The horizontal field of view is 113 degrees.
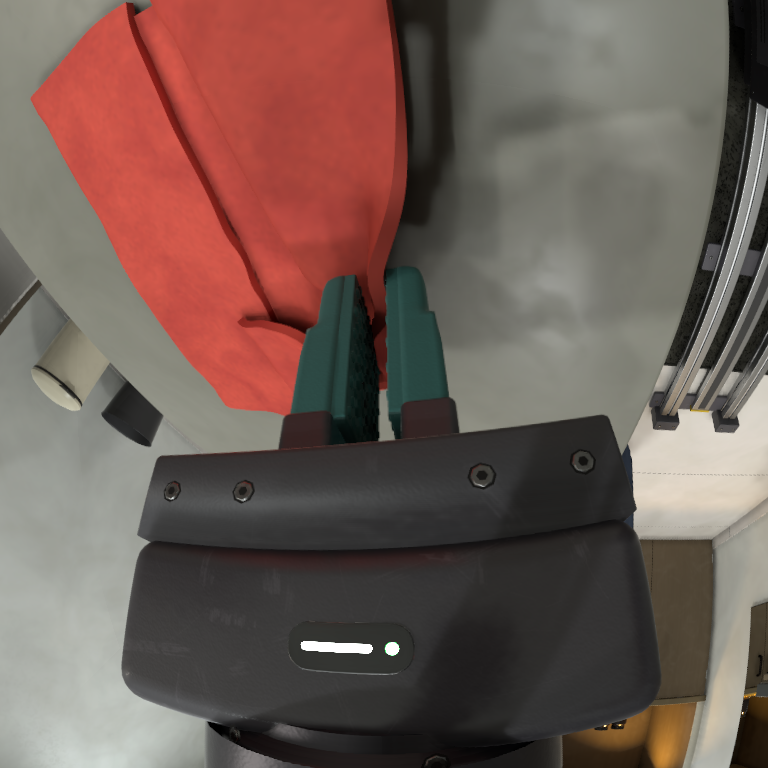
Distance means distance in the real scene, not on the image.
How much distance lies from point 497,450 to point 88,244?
0.906 ft

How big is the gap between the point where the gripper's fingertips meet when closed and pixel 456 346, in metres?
0.069

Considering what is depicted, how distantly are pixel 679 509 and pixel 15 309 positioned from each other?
242.9cm

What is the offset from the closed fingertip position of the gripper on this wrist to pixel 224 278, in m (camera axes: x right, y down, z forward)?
(-0.081, -0.031, 0.053)

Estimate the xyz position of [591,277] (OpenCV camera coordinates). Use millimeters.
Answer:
(80, -41, 133)

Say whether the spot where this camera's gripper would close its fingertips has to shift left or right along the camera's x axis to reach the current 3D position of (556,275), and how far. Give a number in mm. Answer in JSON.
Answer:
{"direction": "right", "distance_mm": 68}

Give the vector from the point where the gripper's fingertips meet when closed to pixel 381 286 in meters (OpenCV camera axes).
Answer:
(0.000, -0.005, -0.019)

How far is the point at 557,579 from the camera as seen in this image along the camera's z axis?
48 mm

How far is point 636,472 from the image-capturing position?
3.798 feet

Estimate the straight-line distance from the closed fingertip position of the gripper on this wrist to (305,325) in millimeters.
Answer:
82

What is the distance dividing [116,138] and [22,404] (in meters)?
1.622

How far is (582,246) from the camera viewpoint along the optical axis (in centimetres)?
12.4

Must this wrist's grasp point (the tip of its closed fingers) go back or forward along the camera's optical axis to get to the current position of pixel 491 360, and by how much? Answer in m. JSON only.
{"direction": "forward", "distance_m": 0.060}

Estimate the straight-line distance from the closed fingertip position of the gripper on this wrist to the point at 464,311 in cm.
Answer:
5.4

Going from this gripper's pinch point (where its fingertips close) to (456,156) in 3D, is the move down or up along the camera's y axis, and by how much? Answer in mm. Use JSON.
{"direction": "up", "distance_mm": 52}

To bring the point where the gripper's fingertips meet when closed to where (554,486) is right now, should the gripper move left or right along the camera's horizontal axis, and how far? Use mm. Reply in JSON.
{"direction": "right", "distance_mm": 28}

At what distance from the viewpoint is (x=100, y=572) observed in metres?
1.370

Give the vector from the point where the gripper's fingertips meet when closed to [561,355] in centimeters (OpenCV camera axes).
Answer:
(8.4, 1.0, 4.2)

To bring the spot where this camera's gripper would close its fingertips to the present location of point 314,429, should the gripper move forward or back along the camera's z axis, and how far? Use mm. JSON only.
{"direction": "back", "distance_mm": 49}

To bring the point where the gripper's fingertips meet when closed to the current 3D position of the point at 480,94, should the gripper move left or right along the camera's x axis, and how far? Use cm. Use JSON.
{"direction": "right", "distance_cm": 3.0}
